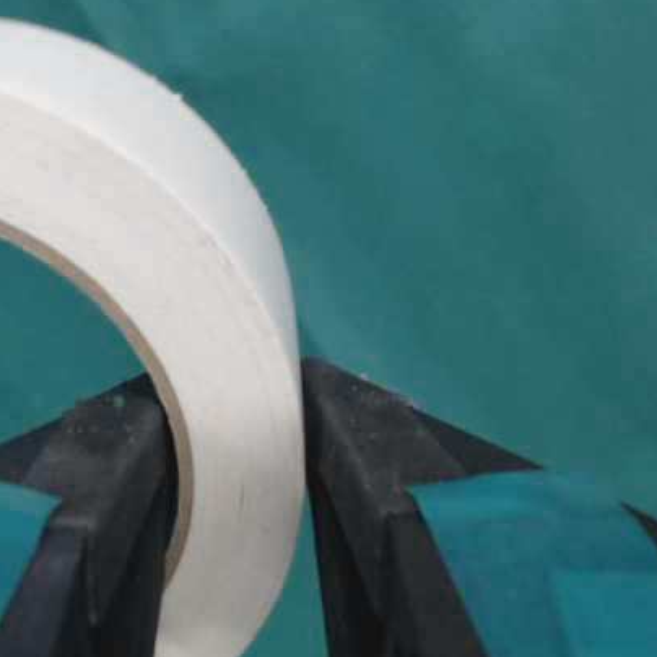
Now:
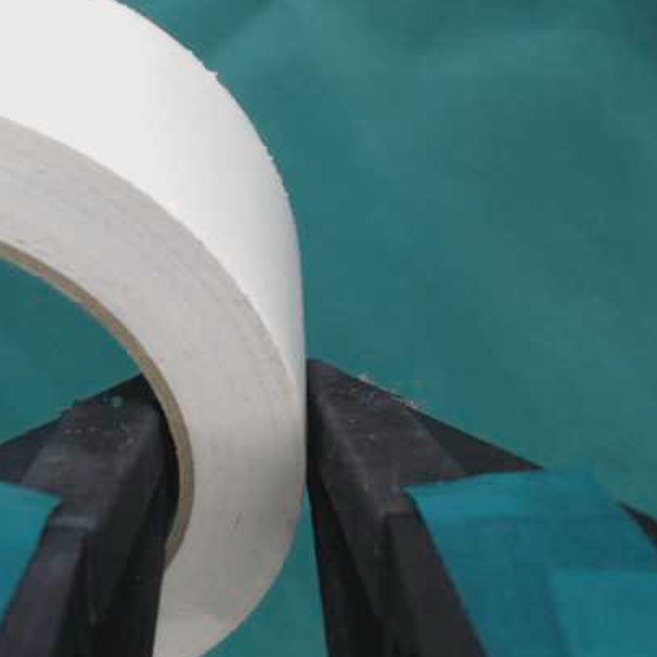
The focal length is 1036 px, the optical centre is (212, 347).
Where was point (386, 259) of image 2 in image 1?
[490, 161]
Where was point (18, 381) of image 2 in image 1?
hidden
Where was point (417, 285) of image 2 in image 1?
[520, 192]
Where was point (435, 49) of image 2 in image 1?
out of view
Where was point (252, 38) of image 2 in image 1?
out of view
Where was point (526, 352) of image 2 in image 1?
[628, 272]
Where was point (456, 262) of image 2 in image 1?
[564, 171]
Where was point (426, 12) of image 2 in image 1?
out of view
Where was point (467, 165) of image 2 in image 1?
[588, 67]
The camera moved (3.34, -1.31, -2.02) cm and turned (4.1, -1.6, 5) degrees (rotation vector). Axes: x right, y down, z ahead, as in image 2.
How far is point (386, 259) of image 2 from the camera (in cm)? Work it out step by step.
Match in image 1: (490, 161)
Lens distortion: small
Without the rotation = (490, 161) rotated by (-4.1, 1.6, -5) degrees = (504, 211)
Disparity in x = 504 − 386 = 118 px
Pixels from centre = 504 − 212 = 292 px
Depth = (focal length × move right − pixels from centre × move ahead) ÷ disparity = (1036 × 3.34 − 292 × (-2.02)) ÷ 118 = (3460.24 − (-589.84)) ÷ 118 = 4050.08 ÷ 118 = 34.3 cm
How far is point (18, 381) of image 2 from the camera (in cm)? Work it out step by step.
Match in image 1: hidden, so can't triangulate
Estimated depth ≈ 37.0 cm
